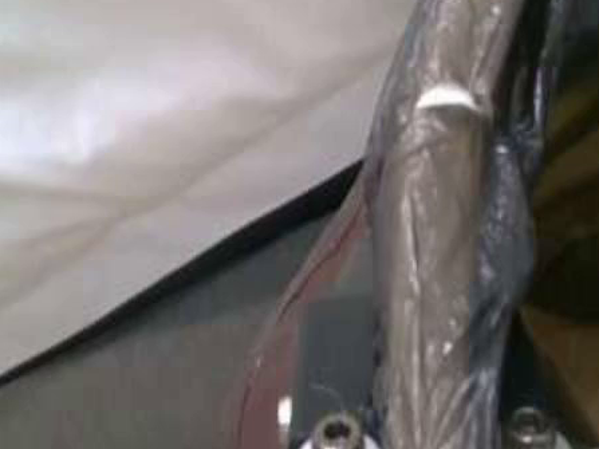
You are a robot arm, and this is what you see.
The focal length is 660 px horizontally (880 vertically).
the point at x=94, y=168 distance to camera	30.7 cm
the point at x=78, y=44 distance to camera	28.0 cm
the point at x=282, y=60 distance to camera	32.6 cm
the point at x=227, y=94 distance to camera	32.0 cm
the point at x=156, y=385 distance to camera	48.0 cm
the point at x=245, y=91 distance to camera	32.5 cm
